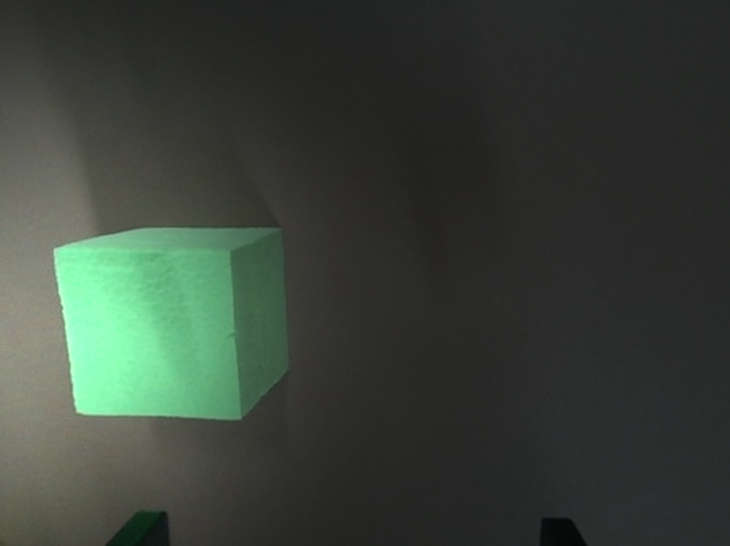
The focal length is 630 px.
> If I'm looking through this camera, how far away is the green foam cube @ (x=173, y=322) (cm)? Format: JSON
{"result_cm": 20.8}
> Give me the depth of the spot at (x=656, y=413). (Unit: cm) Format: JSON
{"result_cm": 24.9}
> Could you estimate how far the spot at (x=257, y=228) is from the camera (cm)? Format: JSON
{"result_cm": 25.8}
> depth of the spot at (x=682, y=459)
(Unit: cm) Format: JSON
{"result_cm": 25.1}
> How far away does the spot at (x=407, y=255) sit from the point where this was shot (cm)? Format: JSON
{"result_cm": 25.2}
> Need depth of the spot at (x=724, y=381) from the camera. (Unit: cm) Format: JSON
{"result_cm": 24.3}
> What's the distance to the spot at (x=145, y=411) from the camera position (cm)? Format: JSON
{"result_cm": 21.7}
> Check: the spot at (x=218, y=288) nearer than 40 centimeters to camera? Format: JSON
{"result": true}
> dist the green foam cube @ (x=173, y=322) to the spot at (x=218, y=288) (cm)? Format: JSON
{"result_cm": 2.0}
